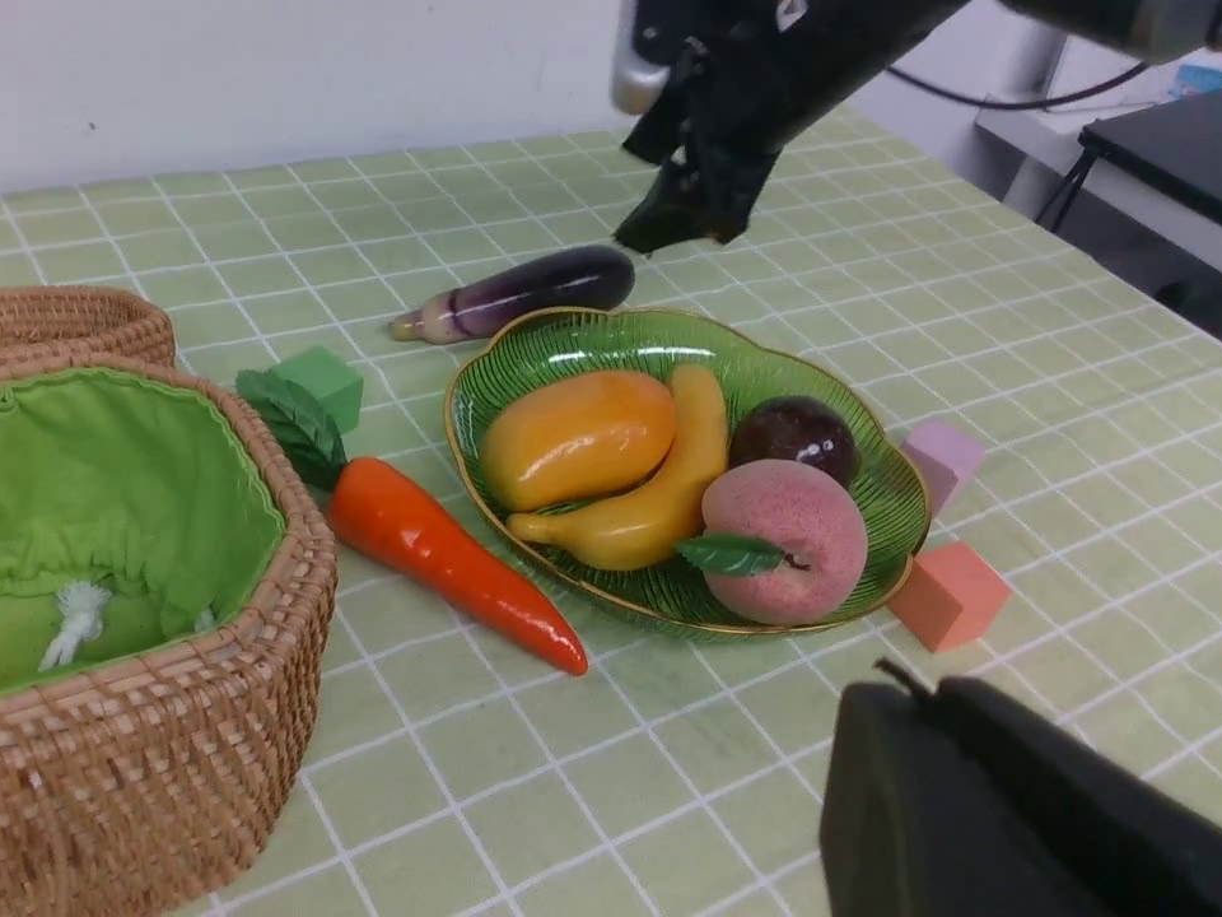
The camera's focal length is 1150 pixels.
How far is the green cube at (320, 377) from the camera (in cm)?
58.1
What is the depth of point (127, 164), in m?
0.762
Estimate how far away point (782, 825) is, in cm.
48.3
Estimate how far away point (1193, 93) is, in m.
1.254
